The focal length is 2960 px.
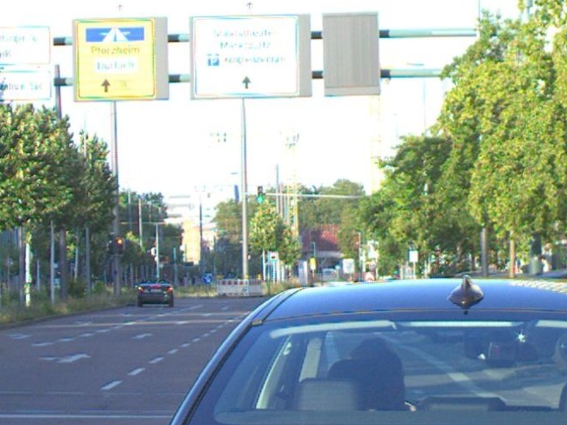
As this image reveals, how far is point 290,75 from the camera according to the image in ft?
224

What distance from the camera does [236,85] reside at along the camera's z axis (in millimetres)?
68221

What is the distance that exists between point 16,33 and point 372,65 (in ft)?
27.0

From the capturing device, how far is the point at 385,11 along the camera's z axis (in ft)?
224

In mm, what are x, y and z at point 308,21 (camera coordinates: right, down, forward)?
(570, -4380, 68250)

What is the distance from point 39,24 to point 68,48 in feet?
2.84

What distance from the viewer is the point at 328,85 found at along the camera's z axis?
6783 cm

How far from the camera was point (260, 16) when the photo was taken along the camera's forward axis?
68242mm

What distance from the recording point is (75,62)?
224 ft

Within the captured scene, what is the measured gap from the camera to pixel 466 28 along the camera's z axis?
68.6 meters

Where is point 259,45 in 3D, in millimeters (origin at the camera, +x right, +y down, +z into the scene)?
(-554, -3828, 68255)

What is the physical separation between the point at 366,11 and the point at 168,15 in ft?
15.0

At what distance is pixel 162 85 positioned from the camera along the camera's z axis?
224ft

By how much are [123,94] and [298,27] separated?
14.2ft

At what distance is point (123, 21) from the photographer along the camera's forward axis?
2690 inches

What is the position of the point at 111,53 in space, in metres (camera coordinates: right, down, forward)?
(-3.95, -3.66, 68.31)
